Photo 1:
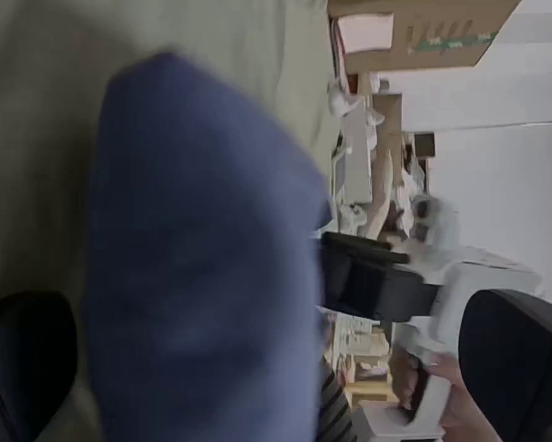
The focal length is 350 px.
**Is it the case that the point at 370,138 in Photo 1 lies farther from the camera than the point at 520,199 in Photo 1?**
No

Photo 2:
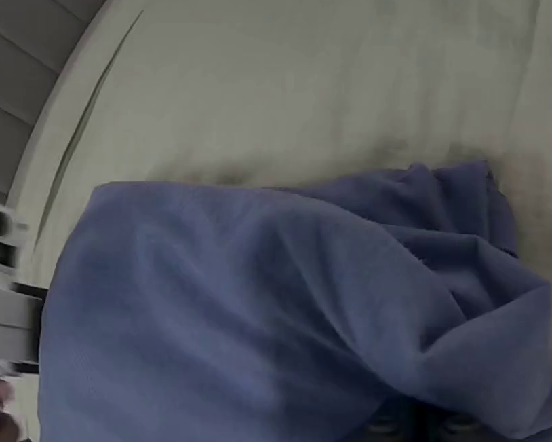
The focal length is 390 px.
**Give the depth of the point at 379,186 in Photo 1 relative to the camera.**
Approximately 1.23 metres.

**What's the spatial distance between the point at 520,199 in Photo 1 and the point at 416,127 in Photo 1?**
It comes to 1.34 metres.

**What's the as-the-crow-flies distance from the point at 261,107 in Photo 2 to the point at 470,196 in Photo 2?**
They're about 0.12 metres apart.

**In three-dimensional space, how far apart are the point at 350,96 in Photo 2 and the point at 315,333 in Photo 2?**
My estimate is 0.10 metres.

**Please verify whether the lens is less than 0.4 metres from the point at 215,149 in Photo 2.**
Yes

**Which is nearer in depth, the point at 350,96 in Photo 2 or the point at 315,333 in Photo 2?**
The point at 315,333 in Photo 2 is closest.

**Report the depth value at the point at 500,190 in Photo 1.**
The camera is 3.03 metres from the point at 500,190 in Photo 1.

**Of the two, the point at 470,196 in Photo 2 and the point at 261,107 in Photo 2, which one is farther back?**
I'd go with the point at 261,107 in Photo 2.

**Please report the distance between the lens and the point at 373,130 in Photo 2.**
Roughly 0.14 metres from the viewpoint.

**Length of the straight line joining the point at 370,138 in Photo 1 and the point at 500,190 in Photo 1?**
2.90 metres

